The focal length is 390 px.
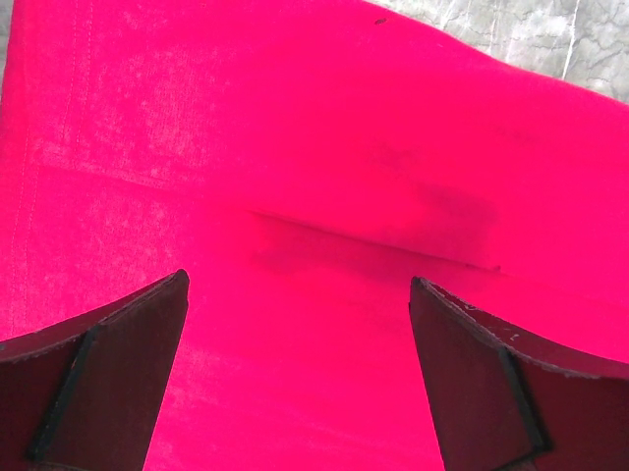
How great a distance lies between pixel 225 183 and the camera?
18.9cm

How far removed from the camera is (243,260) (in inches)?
7.92

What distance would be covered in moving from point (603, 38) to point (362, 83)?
11.7cm

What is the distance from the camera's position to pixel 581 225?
7.79 inches

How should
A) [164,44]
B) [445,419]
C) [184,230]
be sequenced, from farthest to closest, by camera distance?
[184,230] → [164,44] → [445,419]

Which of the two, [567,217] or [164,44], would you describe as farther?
[567,217]

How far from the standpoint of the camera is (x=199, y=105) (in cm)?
17.9

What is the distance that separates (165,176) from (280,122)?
0.062m

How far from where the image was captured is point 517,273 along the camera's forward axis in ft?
0.672

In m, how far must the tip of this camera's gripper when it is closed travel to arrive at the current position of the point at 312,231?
0.053

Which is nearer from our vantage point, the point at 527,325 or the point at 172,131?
the point at 172,131

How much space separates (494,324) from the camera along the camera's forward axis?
9.5 centimetres

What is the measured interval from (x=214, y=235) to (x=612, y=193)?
0.204 meters

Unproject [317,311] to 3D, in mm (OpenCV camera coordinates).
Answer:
(3, 40, 210)

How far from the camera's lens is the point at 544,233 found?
19.9cm

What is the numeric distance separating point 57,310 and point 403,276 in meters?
0.187

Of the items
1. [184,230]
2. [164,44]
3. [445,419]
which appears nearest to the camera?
[445,419]

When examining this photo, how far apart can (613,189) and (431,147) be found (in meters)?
0.097

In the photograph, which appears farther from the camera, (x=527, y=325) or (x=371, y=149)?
(x=527, y=325)

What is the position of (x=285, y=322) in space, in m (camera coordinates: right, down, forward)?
(-0.015, 0.046, 0.211)

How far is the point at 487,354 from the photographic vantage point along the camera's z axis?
8.2 cm

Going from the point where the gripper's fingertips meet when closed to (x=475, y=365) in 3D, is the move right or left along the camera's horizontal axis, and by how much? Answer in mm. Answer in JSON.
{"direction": "right", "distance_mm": 43}

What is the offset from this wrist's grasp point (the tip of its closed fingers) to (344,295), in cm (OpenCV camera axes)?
(2.3, 1.4, 5.9)

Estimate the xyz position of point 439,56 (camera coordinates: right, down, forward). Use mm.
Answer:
(58, -84, 175)

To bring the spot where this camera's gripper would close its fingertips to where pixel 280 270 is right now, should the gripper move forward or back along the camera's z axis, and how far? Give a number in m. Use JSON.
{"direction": "forward", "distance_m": 0.054}

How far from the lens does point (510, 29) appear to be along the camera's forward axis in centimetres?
17.8

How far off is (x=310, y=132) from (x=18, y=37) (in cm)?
13.7
